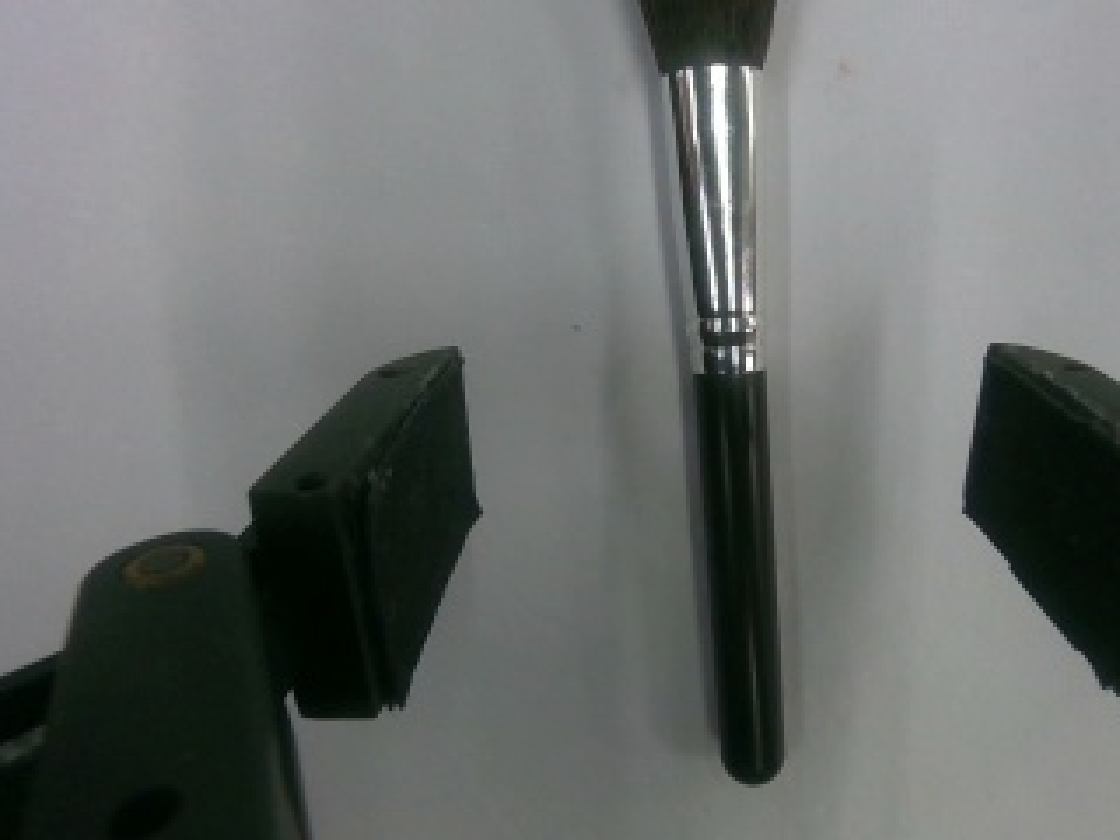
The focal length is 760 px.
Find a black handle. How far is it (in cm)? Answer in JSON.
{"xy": [726, 393], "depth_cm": 12.2}
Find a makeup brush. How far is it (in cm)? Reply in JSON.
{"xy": [698, 47], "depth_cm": 11.6}
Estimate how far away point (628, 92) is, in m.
0.121
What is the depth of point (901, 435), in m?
0.132
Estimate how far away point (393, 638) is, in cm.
7.7
